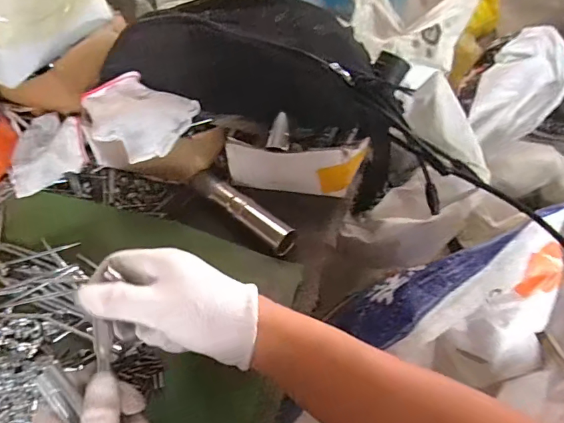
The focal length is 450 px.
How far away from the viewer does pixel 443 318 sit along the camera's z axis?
1.408 ft

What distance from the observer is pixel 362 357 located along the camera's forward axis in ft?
0.970

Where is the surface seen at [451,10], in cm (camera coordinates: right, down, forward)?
(23.8, -28.5, 65.4)

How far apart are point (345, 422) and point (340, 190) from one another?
0.739 feet

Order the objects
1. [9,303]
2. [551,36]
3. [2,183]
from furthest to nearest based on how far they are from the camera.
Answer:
1. [551,36]
2. [2,183]
3. [9,303]

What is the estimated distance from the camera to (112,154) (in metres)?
0.469

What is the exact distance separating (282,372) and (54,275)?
0.775 feet

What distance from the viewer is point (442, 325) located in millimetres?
429

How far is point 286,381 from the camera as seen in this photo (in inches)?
11.76

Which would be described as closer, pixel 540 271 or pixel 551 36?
pixel 540 271

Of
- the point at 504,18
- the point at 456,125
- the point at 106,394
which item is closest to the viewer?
the point at 106,394

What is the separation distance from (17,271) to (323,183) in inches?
12.04

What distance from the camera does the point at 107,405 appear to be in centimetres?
26.6

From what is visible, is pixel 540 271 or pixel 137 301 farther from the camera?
pixel 540 271

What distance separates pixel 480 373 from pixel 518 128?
0.652m

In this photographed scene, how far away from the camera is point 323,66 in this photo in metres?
0.414

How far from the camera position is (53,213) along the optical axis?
17.45 inches

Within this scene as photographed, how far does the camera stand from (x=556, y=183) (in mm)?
943

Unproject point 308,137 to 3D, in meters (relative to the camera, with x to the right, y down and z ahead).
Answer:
(0.025, -0.073, 0.441)

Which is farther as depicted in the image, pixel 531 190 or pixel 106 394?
pixel 531 190

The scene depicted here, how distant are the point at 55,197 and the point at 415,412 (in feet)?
1.281

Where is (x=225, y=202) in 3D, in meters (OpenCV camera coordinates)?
(-0.057, -0.009, 0.440)

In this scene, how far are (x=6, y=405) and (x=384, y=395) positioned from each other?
28.2cm
